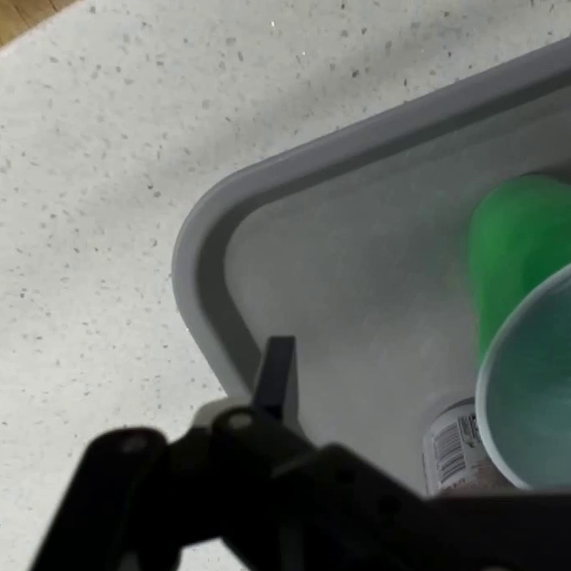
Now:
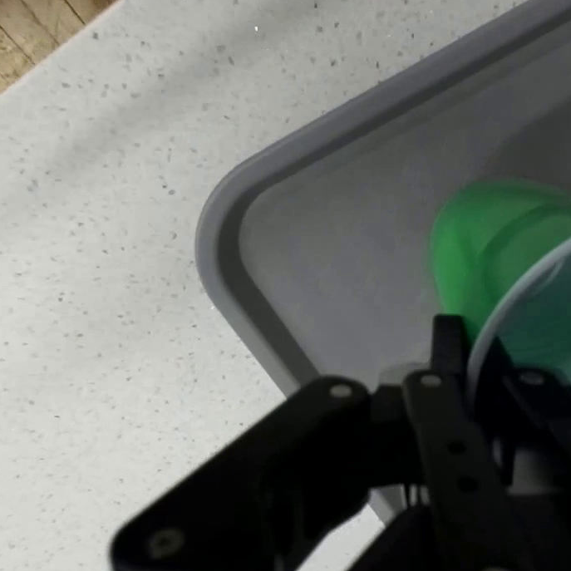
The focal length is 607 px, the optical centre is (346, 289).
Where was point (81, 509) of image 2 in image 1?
[20, 527]
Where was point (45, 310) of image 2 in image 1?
[5, 305]
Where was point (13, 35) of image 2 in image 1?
hidden
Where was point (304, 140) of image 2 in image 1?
[311, 156]
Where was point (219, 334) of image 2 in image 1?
[193, 359]
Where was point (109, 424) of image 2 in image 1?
[61, 439]
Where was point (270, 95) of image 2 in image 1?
[280, 100]
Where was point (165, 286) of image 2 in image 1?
[139, 297]
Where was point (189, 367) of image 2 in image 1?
[156, 390]
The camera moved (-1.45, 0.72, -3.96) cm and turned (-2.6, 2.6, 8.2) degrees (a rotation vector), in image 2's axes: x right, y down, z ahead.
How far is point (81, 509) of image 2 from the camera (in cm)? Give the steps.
Same point in image 1: (20, 527)
Lens distortion: small
Corrected for the turn = (20, 527) rotated by (2.6, -2.6, -8.2) degrees = (26, 547)
Shift in x = 26 - 81 = -55 px
Pixels from centre = 26 - 346 = -320 px
Depth = (focal length * move right - pixels from centre * move ahead) / shift = (607 * (-1.45) - (-320) * (-3.96)) / (-55) = (-880.15 - 1267.2) / (-55) = -2147.35 / (-55) = 39.0 cm
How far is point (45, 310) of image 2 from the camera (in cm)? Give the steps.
Same point in image 1: (5, 305)
Lens distortion: small
Corrected for the turn = (5, 305) rotated by (2.6, -2.6, -8.2) degrees = (-27, 329)
Shift in x = -27 - 45 = -72 px
Pixels from centre = -27 - 346 = -373 px
Depth = (focal length * move right - pixels from centre * move ahead) / shift = (607 * (-1.45) - (-373) * (-3.96)) / (-72) = (-880.15 - 1477.08) / (-72) = -2357.23 / (-72) = 32.7 cm
